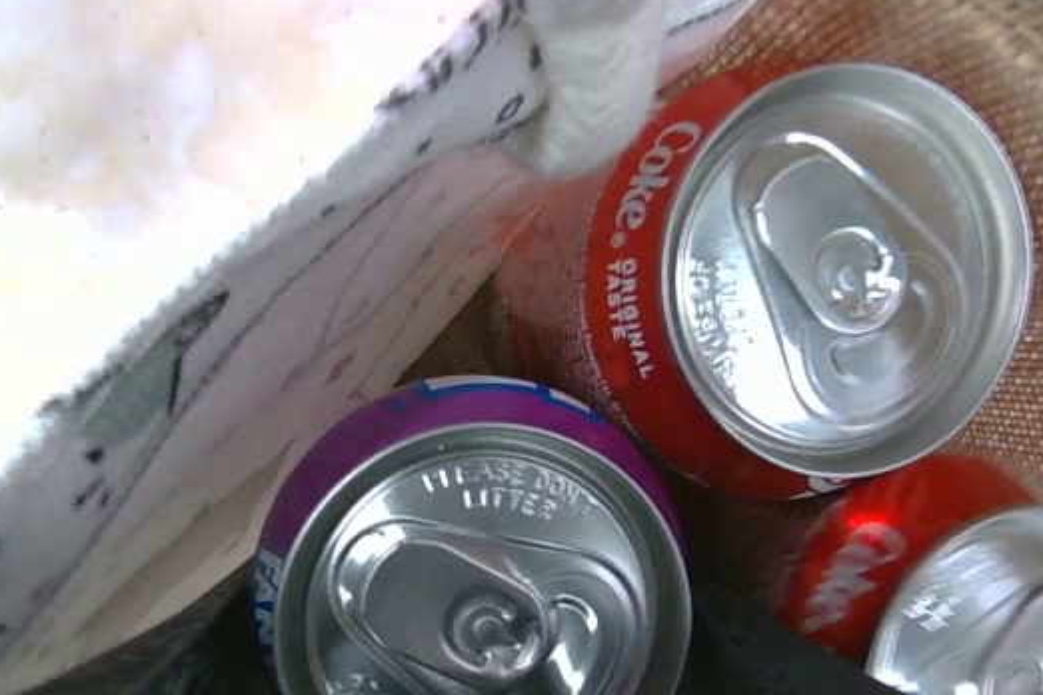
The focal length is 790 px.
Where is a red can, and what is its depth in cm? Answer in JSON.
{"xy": [762, 294], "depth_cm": 10.2}
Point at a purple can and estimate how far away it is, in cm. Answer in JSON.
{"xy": [472, 610], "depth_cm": 10.0}
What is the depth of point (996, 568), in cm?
11.4
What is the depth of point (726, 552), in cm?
13.0
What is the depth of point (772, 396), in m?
0.105
